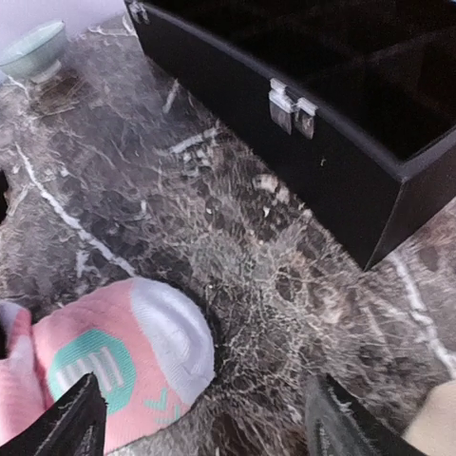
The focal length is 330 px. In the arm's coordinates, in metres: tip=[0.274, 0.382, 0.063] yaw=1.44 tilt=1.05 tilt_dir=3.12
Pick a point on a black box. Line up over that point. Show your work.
Black box: pixel (377, 104)
Going straight down, the gripper lands at: (229, 402)
Gap right in the image ≈ 0.103 m
Gap up in the image ≈ 0.146 m
Image right, in the arm's axes = (cos(yaw), sin(yaw)) = (cos(1.44), sin(1.44)) = (0.130, 0.991)
Image up, in the arm's axes = (-sin(yaw), cos(yaw)) = (-0.991, 0.130)
Move = gap right × image right + gap up × image up = 0.103 × (0.130, 0.991) + 0.146 × (-0.991, 0.130) = (-0.131, 0.121) m
Goal = tip + move = (0.274, 0.382) + (-0.131, 0.121) = (0.143, 0.503) m
Length of the move = √((-0.131)² + 0.121²) = 0.178 m
Lined up before the move (within 0.02 m)? 0.178 ≥ 0.02, so no
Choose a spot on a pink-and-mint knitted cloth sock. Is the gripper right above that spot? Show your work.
Pink-and-mint knitted cloth sock: pixel (136, 332)
Going straight down, the gripper lands at: (229, 402)
Gap right in the image ≈ -0.042 m
Gap up in the image ≈ 0.033 m
Image right, in the arm's axes = (cos(yaw), sin(yaw)) = (cos(1.44), sin(1.44)) = (0.130, 0.991)
Image up, in the arm's axes = (-sin(yaw), cos(yaw)) = (-0.991, 0.130)
Move = gap right × image right + gap up × image up = -0.042 × (0.130, 0.991) + 0.033 × (-0.991, 0.130) = (-0.038, -0.037) m
Goal = tip + move = (0.274, 0.382) + (-0.038, -0.037) = (0.236, 0.345) m
Length of the move = √((-0.038)² + (-0.037)²) = 0.053 m
Lined up (within 0.02 m)? 0.053 ≥ 0.02, so no
